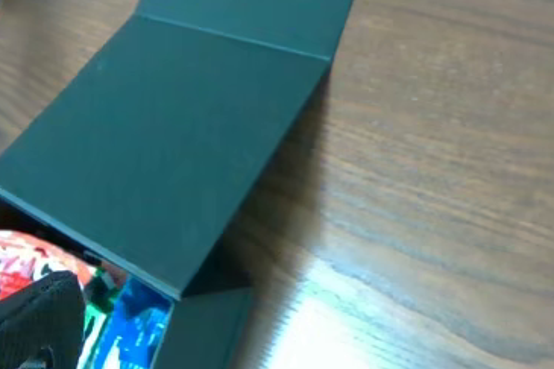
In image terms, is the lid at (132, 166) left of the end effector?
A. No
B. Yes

B.

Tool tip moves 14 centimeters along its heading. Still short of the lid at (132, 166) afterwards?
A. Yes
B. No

A.

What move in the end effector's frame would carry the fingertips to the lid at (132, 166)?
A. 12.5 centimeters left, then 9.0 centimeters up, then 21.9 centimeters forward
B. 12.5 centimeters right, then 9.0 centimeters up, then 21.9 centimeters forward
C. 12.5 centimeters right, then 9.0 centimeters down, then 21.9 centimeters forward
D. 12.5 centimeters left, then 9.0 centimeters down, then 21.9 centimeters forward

D.

